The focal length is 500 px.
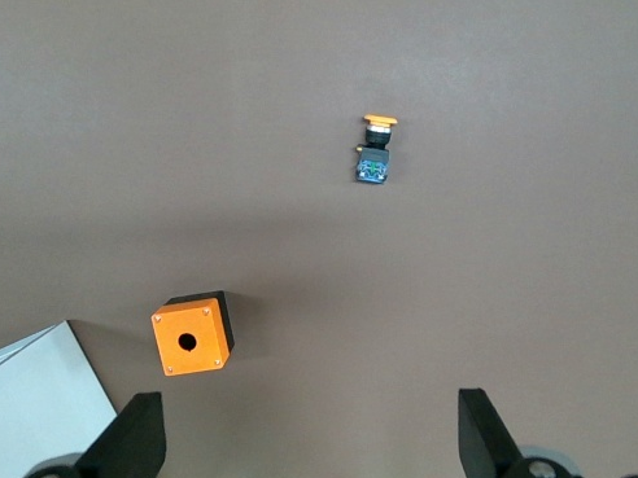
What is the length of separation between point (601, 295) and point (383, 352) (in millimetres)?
285

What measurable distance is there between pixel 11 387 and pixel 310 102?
1.448 ft

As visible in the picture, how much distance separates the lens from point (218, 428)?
689 millimetres

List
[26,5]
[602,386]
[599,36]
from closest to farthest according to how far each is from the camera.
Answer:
[599,36] < [26,5] < [602,386]

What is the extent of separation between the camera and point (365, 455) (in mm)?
685

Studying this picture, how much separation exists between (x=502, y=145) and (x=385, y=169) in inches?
5.77

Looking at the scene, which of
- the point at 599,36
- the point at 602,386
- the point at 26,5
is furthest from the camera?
the point at 602,386

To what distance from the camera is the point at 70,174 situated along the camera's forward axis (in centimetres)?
62.7

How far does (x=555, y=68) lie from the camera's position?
22.16 inches

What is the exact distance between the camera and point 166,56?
59.0 centimetres

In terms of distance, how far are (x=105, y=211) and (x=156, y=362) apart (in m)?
0.206

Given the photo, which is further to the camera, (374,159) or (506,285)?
(506,285)

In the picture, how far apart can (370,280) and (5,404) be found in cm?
40.9

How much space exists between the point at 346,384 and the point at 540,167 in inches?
14.45

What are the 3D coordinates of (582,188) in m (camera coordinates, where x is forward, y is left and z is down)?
(0.590, -0.321, -0.061)

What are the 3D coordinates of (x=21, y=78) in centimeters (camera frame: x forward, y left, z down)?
(60.6, 35.6, -19.3)

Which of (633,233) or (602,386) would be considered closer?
(633,233)

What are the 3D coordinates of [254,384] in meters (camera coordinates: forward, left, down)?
(0.672, 0.083, 0.190)

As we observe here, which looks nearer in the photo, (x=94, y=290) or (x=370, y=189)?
(x=370, y=189)

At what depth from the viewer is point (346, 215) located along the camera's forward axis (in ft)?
2.023

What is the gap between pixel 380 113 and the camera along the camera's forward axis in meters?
0.588

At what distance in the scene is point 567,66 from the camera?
562 mm

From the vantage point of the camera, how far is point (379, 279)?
2.071 feet
